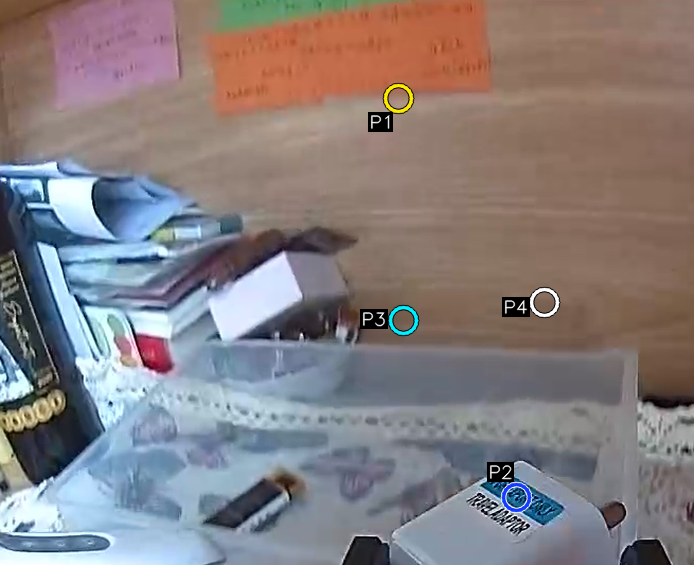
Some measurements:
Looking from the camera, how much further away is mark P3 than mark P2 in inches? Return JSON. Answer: {"value_in": 14.8}
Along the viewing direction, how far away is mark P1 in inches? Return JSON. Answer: {"value_in": 16.6}
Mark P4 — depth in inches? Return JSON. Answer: {"value_in": 16.8}
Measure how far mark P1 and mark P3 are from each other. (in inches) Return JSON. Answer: {"value_in": 6.3}
